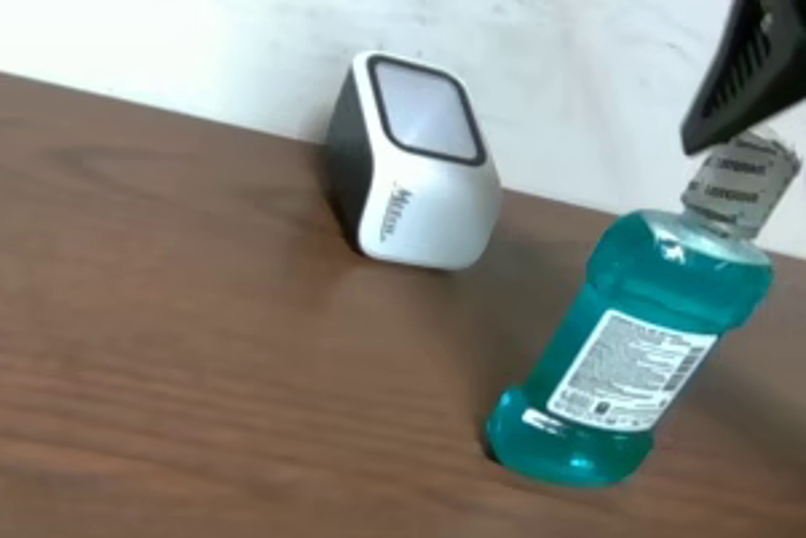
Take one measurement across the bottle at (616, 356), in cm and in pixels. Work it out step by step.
Actual size ≈ 17.3 cm
Edge pixels: (530, 474), (776, 140)
Apparent size = √((776 - 530)² + (474 - 140)²) = 415 px
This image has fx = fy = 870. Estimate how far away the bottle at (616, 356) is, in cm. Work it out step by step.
Distance from the camera = focal length · actual size / apparent size = 870 · 17.3 / 415 = 36.3 cm
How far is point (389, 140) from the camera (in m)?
0.49
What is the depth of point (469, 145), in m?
0.52
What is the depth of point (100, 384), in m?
0.35
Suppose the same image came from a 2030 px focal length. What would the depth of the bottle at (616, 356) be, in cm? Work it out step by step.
Distance from the camera = focal length · actual size / apparent size = 2030 · 17.3 / 415 = 84.6 cm
